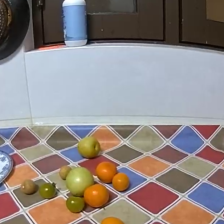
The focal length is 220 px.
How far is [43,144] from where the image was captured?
0.569 m

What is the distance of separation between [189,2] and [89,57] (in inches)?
12.69

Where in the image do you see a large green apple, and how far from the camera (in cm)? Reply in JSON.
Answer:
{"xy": [79, 180], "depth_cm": 35.3}

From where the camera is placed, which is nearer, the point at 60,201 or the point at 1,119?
the point at 60,201

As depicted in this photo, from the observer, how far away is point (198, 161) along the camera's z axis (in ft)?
1.560

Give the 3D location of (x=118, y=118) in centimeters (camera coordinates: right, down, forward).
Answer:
(1.8, 1.7, 59.0)

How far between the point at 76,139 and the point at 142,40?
0.324m

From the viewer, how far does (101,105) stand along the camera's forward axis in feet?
1.916

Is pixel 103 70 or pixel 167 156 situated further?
pixel 103 70

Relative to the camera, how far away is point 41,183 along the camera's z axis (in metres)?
0.399

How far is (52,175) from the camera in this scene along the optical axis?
43.1 cm

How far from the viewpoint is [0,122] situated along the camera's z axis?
23.60 inches

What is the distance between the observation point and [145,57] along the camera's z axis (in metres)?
0.544

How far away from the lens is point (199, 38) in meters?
0.584

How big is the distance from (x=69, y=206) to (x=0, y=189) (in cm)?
16.1

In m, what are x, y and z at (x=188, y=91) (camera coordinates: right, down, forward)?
(0.197, -0.061, 0.566)

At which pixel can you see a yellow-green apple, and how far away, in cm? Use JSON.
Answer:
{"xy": [89, 146], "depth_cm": 48.0}

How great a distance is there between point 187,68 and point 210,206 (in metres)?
0.347

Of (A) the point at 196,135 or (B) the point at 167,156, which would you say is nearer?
(B) the point at 167,156
